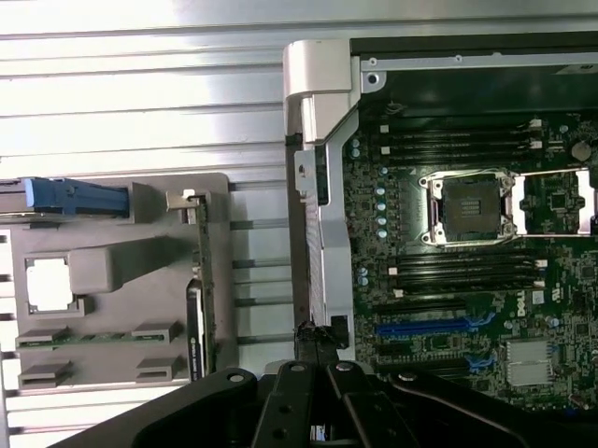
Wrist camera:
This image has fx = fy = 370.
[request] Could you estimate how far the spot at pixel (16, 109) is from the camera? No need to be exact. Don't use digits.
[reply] Thirty-six centimetres
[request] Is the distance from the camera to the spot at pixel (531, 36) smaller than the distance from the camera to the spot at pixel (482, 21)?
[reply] Yep
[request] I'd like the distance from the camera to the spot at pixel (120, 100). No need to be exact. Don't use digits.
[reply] Thirty-seven centimetres
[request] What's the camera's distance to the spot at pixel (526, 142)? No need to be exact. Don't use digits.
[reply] Thirty-six centimetres
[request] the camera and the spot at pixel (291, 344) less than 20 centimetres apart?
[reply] Nope
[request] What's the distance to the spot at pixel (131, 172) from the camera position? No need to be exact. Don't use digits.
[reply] Thirty-seven centimetres
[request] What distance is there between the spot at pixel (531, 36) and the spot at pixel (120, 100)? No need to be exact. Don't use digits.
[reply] Thirty-five centimetres
